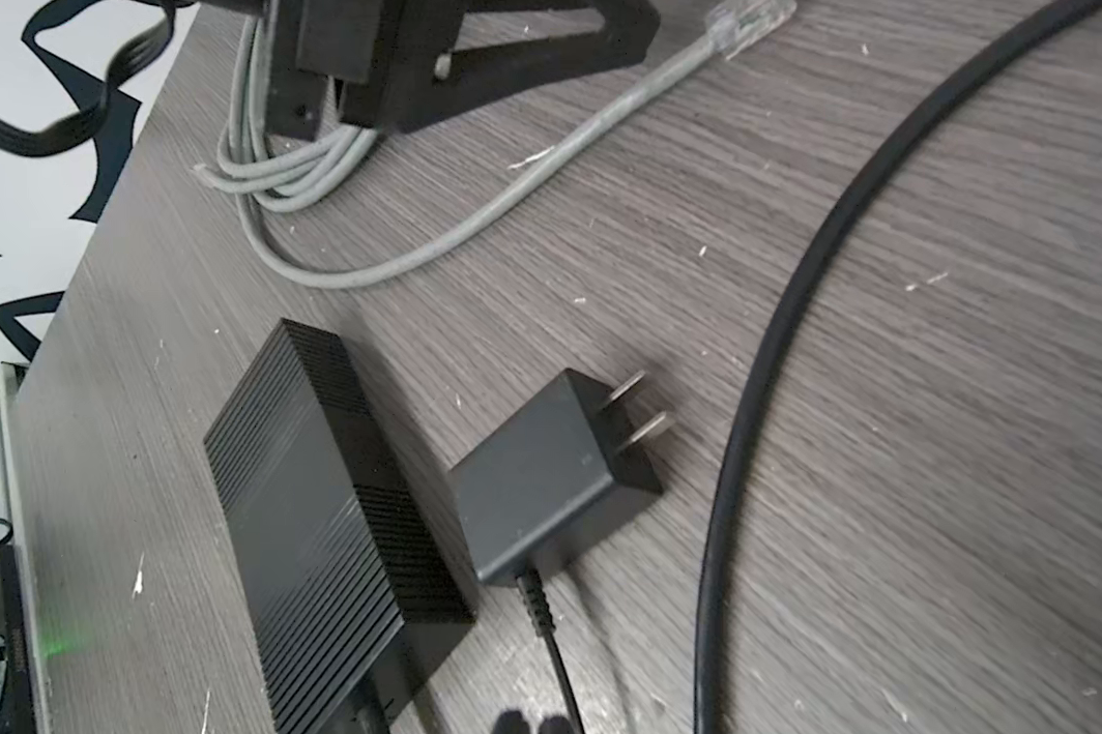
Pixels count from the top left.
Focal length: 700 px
If the black power adapter had been mistakenly moved to exactly where the switch is, which way would it need to go back in the image, right or left? right
From the camera's view, does putting your hand on the left side of the switch and pushing move the switch toward the black power adapter? yes
